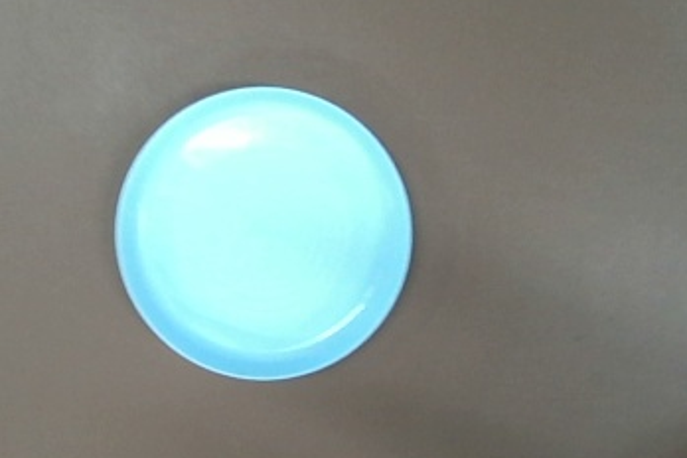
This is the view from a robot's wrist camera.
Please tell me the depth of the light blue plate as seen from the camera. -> 49.6 centimeters
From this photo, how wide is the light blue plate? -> 18.8 centimeters
